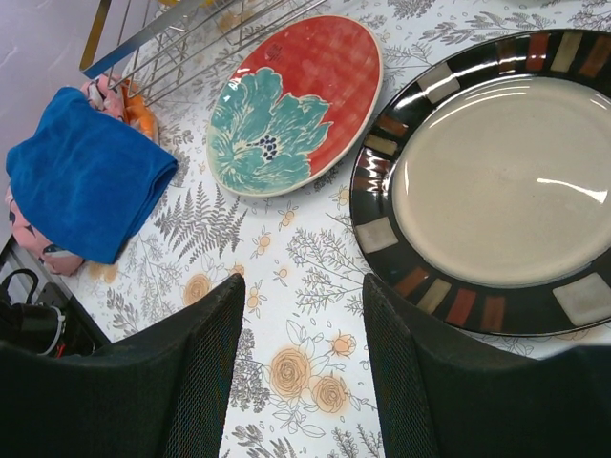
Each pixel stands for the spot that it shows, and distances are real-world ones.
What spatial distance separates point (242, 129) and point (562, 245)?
1.097 feet

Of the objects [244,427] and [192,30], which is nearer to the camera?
[244,427]

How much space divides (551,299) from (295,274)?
0.20m

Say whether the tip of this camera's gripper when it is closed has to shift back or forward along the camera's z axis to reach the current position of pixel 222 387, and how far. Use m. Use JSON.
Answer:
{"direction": "back", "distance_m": 0.039}

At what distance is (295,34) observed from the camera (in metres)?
0.42

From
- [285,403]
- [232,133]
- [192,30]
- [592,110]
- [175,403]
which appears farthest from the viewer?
[192,30]

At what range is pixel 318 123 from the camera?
0.38 m

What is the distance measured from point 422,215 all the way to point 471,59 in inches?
5.14

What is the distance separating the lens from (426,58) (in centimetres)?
34.7

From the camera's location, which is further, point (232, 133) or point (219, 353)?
point (232, 133)

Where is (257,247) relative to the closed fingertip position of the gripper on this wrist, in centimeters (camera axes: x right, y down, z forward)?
(-4.8, -0.5, 23.1)

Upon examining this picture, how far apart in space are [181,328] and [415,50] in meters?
0.36

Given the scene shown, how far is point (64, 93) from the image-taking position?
0.57 meters

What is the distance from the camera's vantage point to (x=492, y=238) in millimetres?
257

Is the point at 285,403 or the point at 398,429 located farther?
the point at 285,403

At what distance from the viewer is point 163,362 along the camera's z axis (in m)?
0.07

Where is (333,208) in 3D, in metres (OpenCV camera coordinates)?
(0.026, -0.023, 0.346)

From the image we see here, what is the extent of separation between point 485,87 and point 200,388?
0.30 m

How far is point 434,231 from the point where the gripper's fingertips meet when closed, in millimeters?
164

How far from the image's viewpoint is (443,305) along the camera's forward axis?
247mm

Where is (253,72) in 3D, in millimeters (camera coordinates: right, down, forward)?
(-63, -193, 446)

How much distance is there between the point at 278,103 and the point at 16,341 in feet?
1.39

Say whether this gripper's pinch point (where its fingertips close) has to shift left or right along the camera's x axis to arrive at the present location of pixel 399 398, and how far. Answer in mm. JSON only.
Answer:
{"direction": "right", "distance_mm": 23}

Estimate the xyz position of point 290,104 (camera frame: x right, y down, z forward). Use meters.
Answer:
(-0.017, -0.140, 0.407)

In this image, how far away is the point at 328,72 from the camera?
1.280 ft

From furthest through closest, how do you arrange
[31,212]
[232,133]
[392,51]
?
[31,212] > [232,133] > [392,51]

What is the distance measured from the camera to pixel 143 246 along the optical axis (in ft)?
1.58
